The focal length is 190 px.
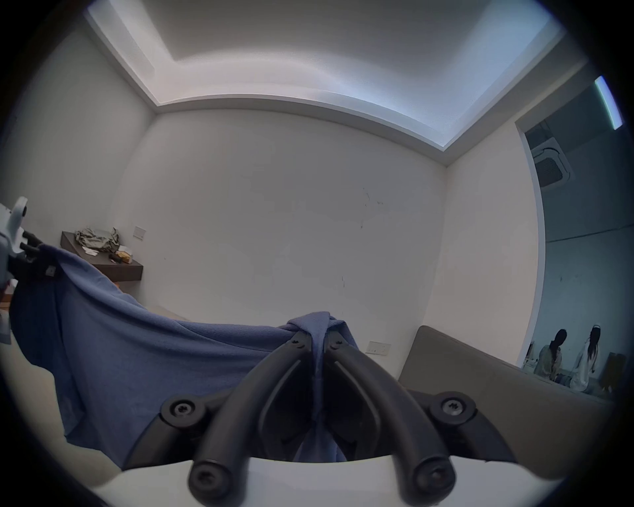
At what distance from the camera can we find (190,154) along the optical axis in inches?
49.49

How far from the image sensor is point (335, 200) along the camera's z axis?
1267mm

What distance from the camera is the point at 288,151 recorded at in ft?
4.21

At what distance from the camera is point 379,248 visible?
1.25 meters

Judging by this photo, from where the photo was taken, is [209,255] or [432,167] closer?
[209,255]

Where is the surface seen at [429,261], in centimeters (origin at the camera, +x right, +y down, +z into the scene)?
(85.6, 5.4, 126.4)

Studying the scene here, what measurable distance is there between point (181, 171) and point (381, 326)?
79.85 inches

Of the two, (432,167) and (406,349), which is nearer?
(406,349)

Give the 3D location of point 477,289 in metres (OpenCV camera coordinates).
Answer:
(0.911, 0.202, 0.798)

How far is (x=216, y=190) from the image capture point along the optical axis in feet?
4.07

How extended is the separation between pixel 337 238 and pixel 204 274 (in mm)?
977

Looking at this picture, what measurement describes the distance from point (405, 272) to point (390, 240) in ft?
0.82

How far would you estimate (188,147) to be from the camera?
1263 millimetres

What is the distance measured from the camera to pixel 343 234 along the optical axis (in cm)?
125.0

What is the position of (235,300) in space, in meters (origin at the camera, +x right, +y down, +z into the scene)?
(-0.554, 0.320, 1.185)

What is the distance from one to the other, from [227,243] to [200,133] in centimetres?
113.3

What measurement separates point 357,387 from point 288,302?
3.891ft

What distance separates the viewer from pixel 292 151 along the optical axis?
128.4 cm

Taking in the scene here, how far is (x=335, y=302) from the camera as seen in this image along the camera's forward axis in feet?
3.98

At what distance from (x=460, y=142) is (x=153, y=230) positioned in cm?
260.5
